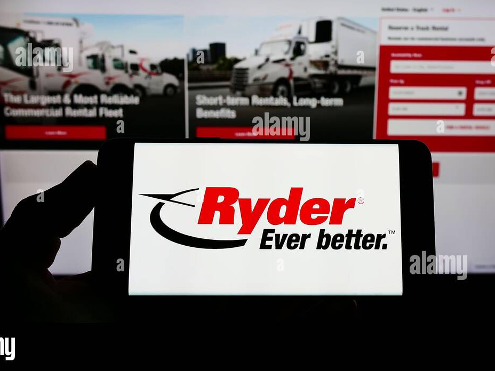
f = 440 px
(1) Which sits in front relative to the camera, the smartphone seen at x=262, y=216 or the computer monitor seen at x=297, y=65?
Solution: the smartphone
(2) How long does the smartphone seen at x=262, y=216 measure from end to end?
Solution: 0.153 metres
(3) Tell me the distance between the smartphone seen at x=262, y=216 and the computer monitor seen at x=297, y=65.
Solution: 0.183 metres
